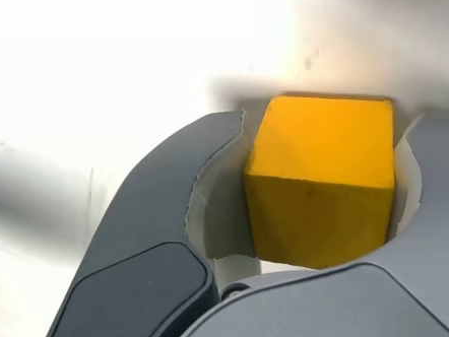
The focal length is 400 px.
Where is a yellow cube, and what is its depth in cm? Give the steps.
Location: (323, 177)
Edges: (244, 179), (394, 185)
Span in pixels = sqrt((394 - 244)^2 + (185 - 179)^2) = 150 px
True span ≈ 3.9 cm
Depth = focal length * true span / span in pixels = 400 * 3.9 / 150 = 10.4 cm
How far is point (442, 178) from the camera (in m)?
0.079
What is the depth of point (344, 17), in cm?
12.2
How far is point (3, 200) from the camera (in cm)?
24.4
